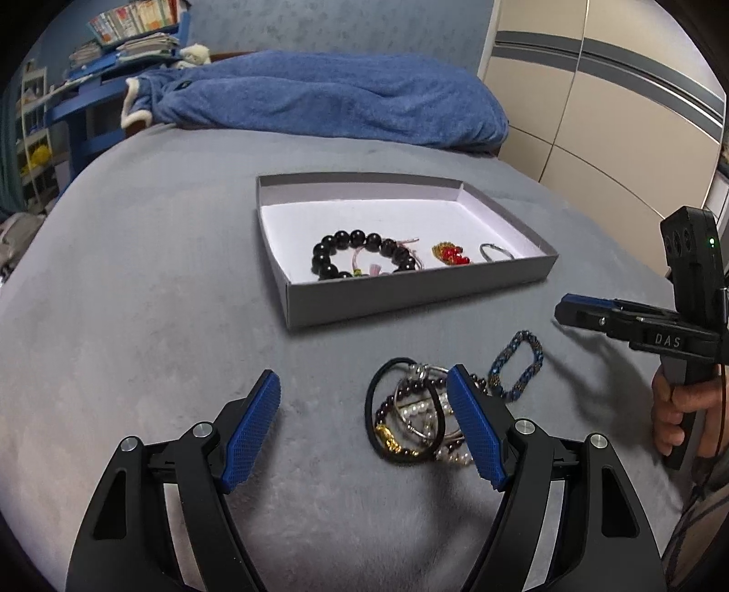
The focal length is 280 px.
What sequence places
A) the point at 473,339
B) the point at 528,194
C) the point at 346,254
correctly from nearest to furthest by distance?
1. the point at 473,339
2. the point at 346,254
3. the point at 528,194

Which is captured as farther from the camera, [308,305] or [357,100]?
[357,100]

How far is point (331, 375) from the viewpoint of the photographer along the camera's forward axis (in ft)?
0.500

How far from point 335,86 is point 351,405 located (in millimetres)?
965

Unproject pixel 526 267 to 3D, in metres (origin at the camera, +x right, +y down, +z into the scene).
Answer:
(0.155, -0.032, 0.236)

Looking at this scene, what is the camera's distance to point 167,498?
80mm

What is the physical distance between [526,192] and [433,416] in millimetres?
714

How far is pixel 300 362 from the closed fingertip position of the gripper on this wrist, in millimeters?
44

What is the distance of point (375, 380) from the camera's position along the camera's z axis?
15.1 cm

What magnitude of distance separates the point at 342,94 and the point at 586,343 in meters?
0.922

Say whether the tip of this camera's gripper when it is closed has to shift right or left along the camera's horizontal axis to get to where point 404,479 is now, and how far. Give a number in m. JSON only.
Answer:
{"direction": "right", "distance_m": 0.019}

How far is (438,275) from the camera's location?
0.603 feet

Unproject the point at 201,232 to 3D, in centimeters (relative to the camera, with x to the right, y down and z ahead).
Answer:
(-15.9, -6.6, 23.4)

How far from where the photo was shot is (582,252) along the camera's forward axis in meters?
0.396

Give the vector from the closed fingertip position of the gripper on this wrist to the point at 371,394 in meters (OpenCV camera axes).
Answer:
(0.004, 0.015, 0.014)

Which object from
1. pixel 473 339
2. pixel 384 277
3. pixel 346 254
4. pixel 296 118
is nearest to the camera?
pixel 384 277

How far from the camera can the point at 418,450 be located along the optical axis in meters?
0.124

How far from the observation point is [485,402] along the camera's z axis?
0.282 feet

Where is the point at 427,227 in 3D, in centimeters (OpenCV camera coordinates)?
(7.2, -8.4, 30.8)

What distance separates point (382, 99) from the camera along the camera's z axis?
0.800m

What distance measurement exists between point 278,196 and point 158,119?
28.90 inches

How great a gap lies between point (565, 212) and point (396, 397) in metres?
0.736

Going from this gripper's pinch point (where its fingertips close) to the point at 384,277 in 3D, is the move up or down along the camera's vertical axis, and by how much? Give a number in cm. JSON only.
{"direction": "up", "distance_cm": 4.9}

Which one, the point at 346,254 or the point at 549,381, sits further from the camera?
the point at 346,254

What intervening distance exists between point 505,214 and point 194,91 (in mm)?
928

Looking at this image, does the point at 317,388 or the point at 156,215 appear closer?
the point at 317,388

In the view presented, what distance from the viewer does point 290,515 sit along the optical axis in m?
0.092
